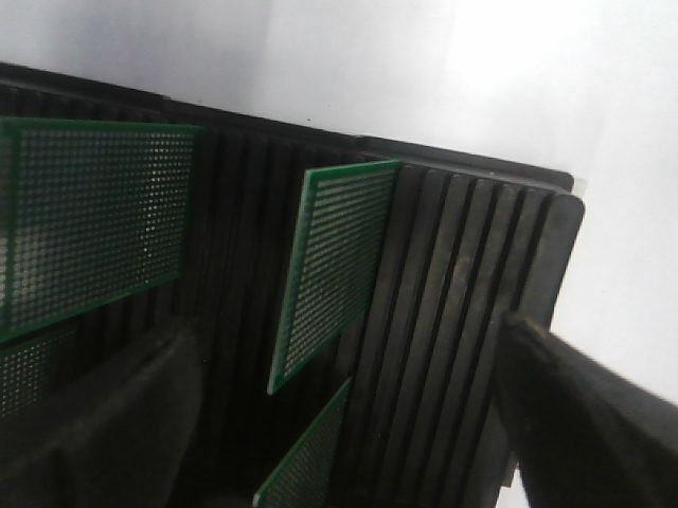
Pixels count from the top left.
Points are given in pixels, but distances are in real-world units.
Prompt: what is distance between the point at [542, 144] and the point at [570, 115]
Response: 0.016 m

Prompt: what is distance between the point at [502, 328] and the point at [329, 26]
(a) 0.089 m (b) 0.050 m (c) 0.159 m
Response: c

Prompt: what is distance between the point at [137, 143] and the point at [75, 191]
(a) 0.003 m (b) 0.012 m (c) 0.006 m (d) 0.026 m
Response: d

Prompt: Find the depth of the point at [329, 26].
(a) 0.101 m (b) 0.221 m (c) 0.482 m (d) 1.051 m
Response: b

Prompt: farther from camera: the point at [137, 143] than the point at [178, 416]?
(a) No (b) Yes
Response: b

Prompt: between the point at [502, 328] and the point at [542, 144] which is further from camera
(a) the point at [502, 328] (b) the point at [542, 144]
Response: b

Prompt: Hey, which is nearer the camera, the point at [570, 115] or the point at [75, 191]?
(a) the point at [570, 115] (b) the point at [75, 191]
Response: b

